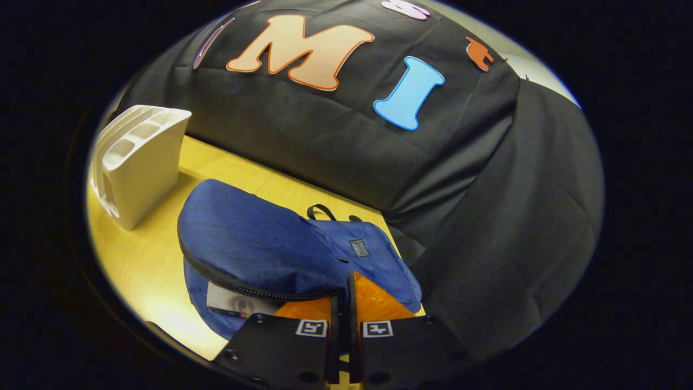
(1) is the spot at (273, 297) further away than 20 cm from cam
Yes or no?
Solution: No.
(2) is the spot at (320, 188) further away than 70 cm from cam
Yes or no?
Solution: No.
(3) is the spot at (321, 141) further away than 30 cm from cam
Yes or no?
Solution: Yes.
